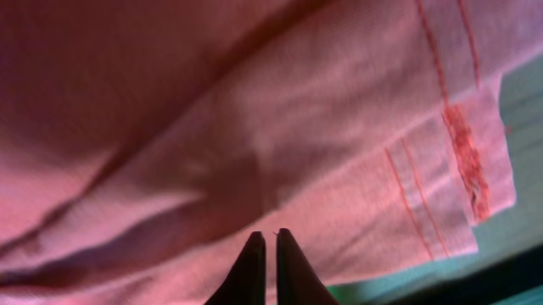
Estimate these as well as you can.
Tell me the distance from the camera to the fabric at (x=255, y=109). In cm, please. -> 8.5
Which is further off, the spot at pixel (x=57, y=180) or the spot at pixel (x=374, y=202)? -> spot at pixel (x=374, y=202)
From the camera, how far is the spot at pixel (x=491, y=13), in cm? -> 7.8
